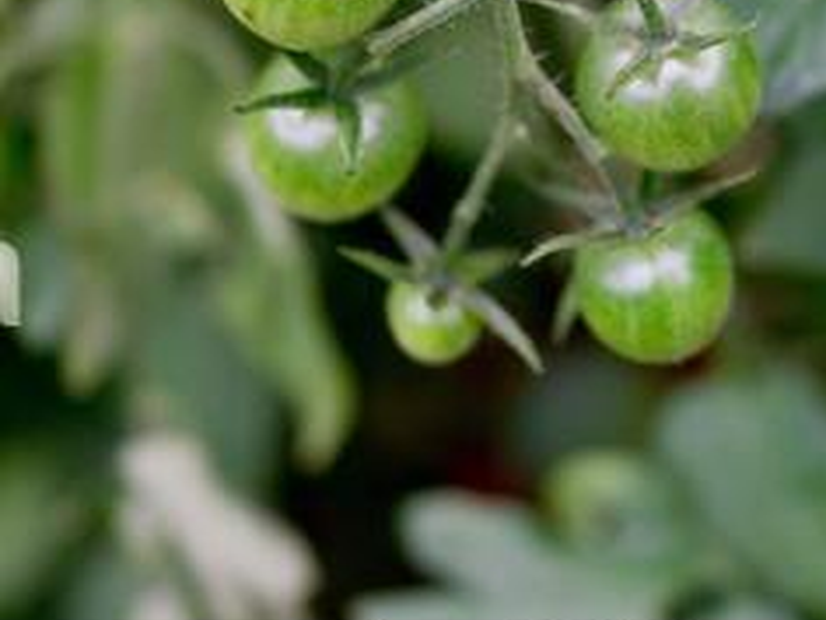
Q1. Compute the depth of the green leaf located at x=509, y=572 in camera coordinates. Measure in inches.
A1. The green leaf located at x=509, y=572 is at a depth of 19.1 inches.

